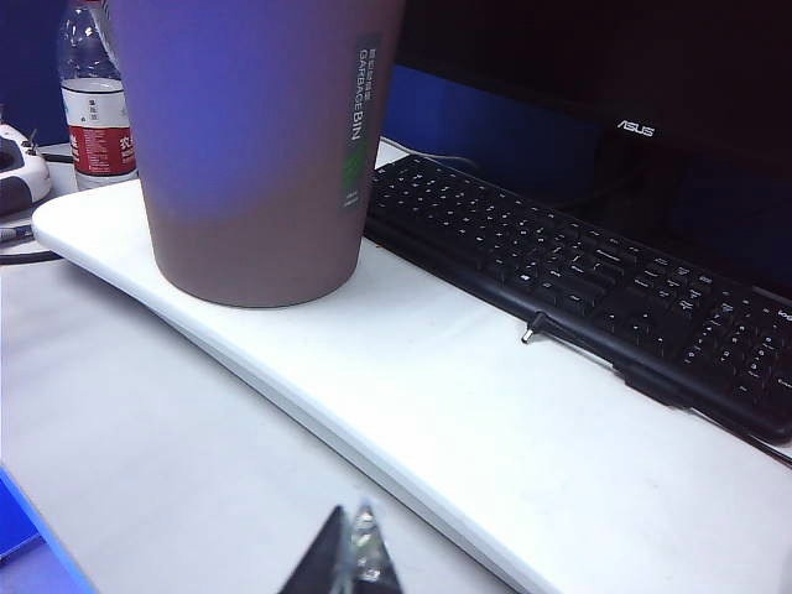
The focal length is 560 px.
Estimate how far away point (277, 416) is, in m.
0.400
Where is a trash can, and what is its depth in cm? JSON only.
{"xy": [260, 135], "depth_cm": 34.3}
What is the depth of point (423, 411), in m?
0.359
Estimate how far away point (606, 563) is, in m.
0.286
